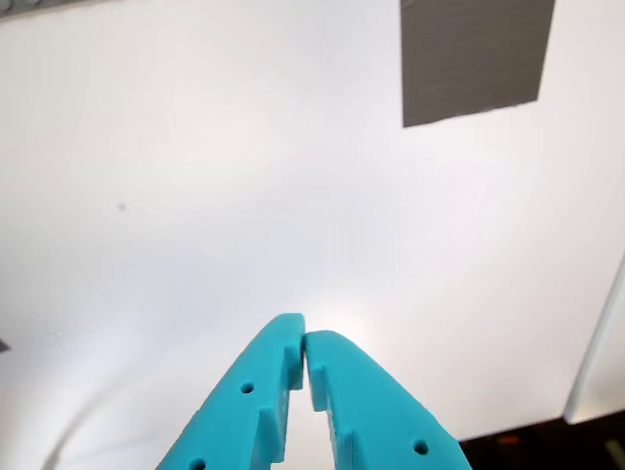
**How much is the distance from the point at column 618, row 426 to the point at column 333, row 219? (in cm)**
32.1 cm

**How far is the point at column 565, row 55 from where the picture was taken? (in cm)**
12.4 cm

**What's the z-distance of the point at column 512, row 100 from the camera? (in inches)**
5.2 in

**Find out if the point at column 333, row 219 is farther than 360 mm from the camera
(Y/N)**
N

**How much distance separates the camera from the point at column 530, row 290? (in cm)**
19.6 cm

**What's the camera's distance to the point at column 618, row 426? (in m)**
0.312 m

